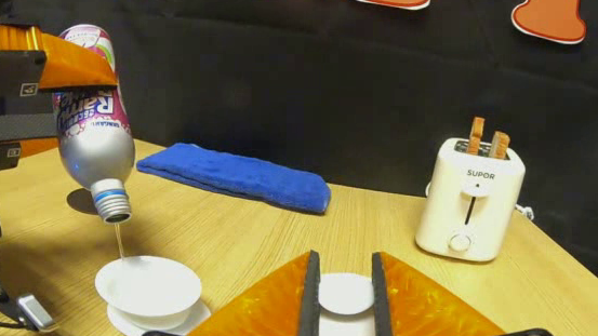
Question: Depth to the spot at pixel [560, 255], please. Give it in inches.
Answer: 16.2 in.

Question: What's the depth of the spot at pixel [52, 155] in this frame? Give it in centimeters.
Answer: 58.4 cm.

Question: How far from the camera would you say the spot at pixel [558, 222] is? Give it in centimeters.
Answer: 56.2 cm.

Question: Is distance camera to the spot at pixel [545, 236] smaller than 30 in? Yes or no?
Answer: Yes.

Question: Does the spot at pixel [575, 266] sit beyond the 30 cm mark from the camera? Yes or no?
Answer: Yes.

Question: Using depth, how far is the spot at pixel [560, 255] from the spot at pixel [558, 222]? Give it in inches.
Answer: 7.8 in.

